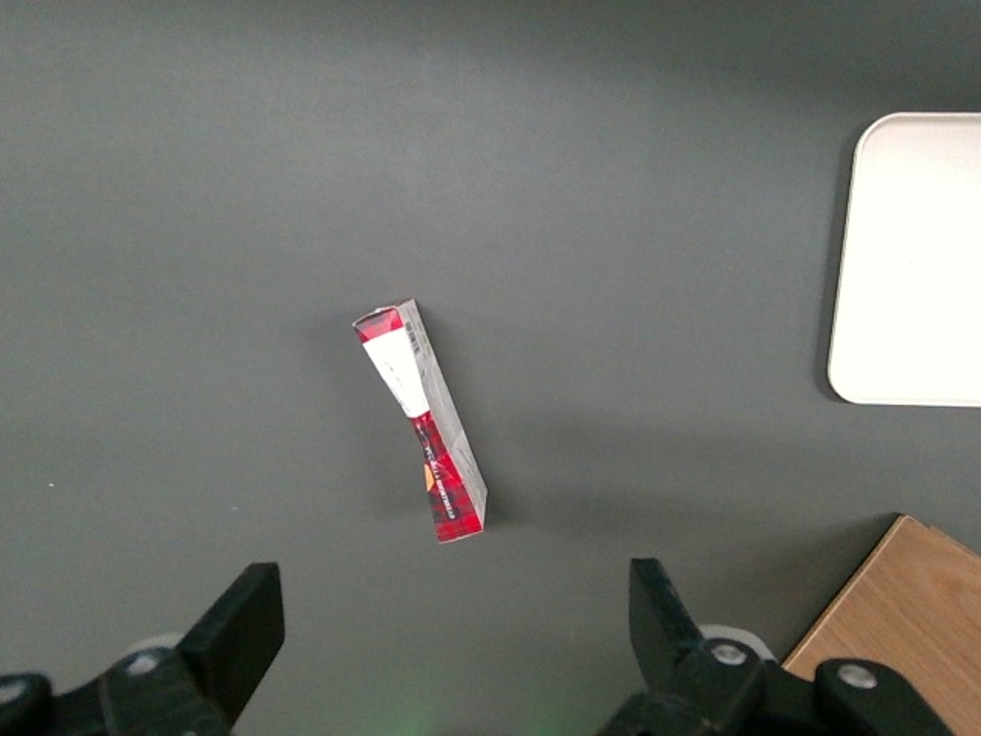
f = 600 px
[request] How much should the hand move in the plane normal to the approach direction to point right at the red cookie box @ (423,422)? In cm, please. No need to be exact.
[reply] 5 to the left, then 4 down
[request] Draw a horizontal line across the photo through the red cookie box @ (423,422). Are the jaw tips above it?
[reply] no
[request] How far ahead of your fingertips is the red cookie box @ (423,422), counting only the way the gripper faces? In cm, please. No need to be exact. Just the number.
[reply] 34
